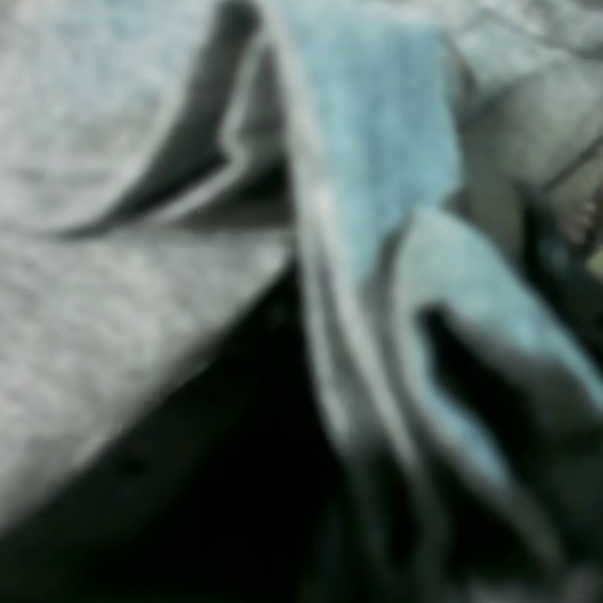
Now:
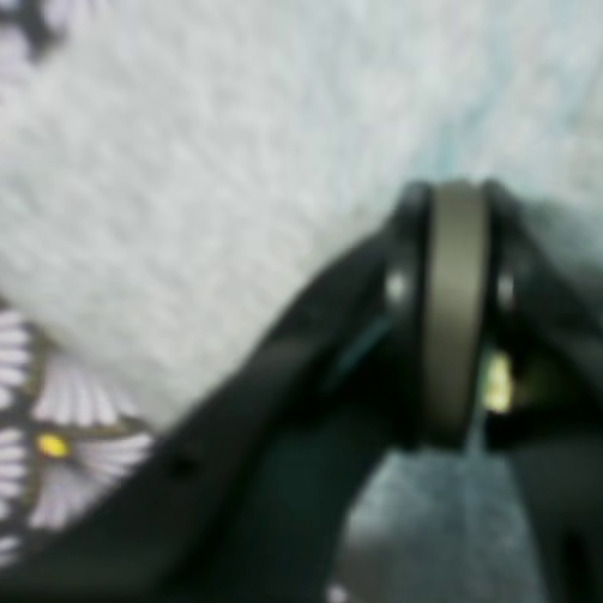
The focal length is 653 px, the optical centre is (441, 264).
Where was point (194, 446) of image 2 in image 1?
on the gripper
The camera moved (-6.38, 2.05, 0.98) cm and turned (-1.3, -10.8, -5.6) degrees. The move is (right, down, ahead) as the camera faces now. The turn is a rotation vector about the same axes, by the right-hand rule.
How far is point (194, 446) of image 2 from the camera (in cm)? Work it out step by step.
In image 1: it moves with the camera, so can't triangulate
Depth ≈ 6.6 cm
